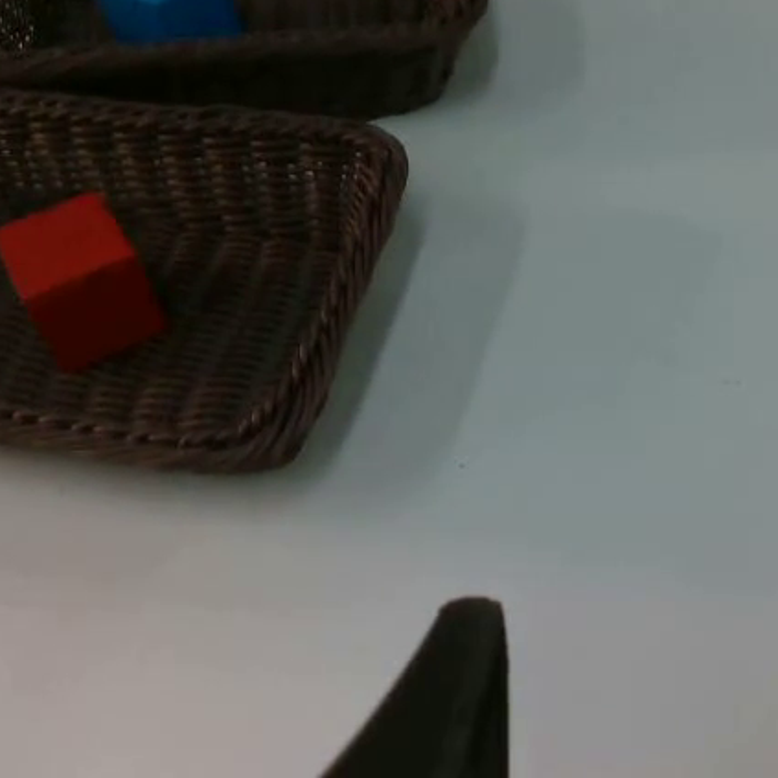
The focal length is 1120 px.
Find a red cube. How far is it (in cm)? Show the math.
Location: (76, 273)
Edge pixels: (46, 210), (116, 352)
Size in pixels = √((116 - 46)² + (352 - 210)²) = 158 px
True size ≈ 6.8 cm
Depth = focal length · true size / size in pixels = 1120 · 6.8 / 158 = 48.2 cm
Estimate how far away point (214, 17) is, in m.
0.62
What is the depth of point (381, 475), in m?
0.47
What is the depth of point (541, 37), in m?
0.67
